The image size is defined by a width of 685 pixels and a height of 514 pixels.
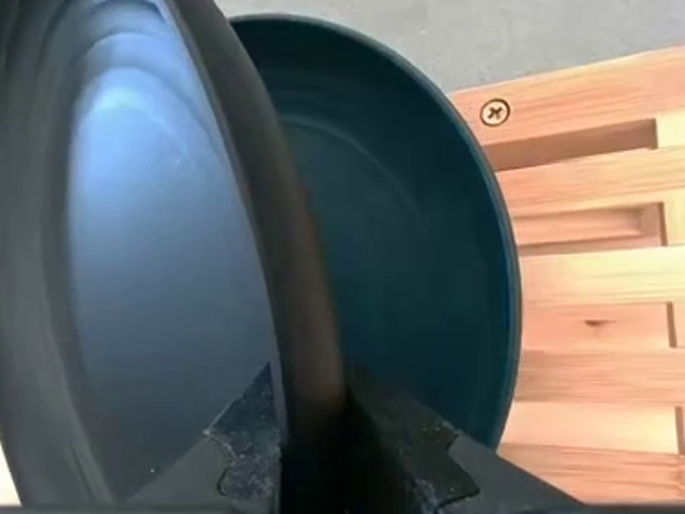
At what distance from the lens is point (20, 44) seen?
16.9 centimetres

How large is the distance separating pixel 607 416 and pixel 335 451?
0.110m

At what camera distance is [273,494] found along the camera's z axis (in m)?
0.060

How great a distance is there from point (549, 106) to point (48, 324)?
0.591ft

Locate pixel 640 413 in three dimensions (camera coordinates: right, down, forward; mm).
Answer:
(77, 41, 164)

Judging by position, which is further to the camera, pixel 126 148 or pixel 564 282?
pixel 564 282

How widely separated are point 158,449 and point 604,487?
122 millimetres

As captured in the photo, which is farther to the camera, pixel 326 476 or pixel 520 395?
pixel 520 395

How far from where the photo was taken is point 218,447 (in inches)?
2.67

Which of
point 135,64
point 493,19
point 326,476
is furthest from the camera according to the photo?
point 493,19

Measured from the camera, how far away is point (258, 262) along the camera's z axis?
0.257 feet

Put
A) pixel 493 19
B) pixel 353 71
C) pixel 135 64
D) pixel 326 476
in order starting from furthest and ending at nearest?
pixel 493 19
pixel 353 71
pixel 135 64
pixel 326 476

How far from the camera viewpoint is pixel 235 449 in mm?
67

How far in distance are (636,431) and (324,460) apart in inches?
4.52

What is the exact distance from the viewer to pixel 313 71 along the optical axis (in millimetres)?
172

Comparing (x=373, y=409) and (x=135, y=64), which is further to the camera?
(x=135, y=64)

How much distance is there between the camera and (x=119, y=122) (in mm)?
155

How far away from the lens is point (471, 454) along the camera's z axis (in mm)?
70

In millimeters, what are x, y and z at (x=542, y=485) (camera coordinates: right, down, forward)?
(21, 24, 65)

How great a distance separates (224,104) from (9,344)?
17.5 centimetres

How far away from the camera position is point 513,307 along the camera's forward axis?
0.151 metres

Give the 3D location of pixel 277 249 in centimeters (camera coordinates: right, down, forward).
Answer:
(-0.9, -0.1, 8.0)
